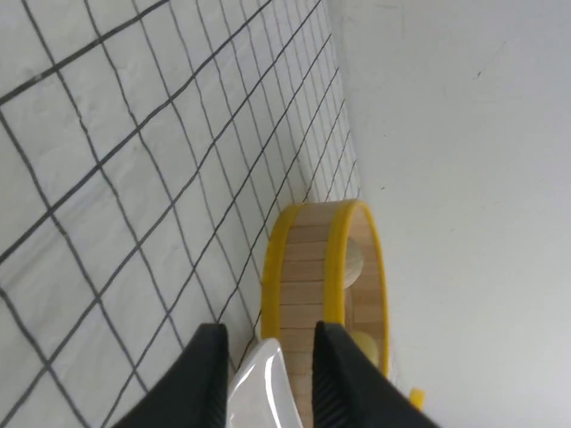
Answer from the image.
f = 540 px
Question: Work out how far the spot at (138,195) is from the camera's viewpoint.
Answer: Its depth is about 29.1 centimeters.

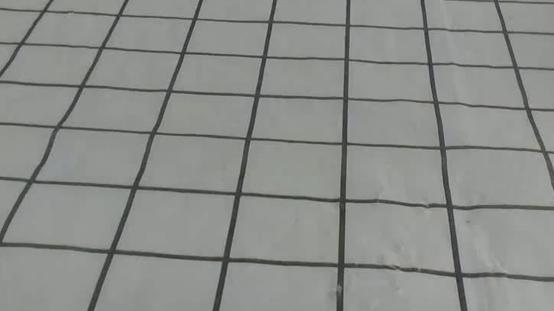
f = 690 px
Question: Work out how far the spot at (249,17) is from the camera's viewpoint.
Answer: Its depth is about 45.6 centimeters.

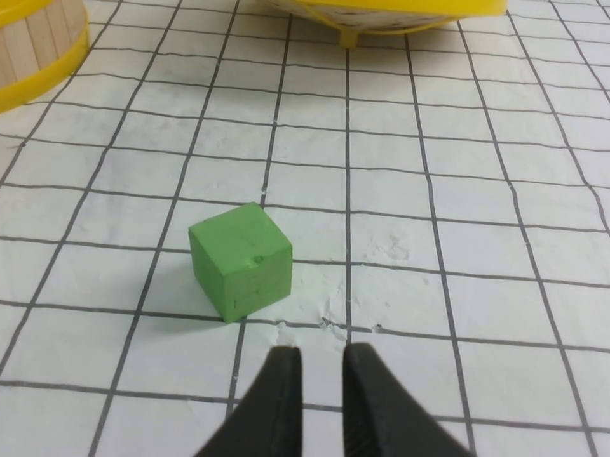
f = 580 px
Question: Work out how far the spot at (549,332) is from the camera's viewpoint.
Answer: Its depth is about 26.6 centimeters.

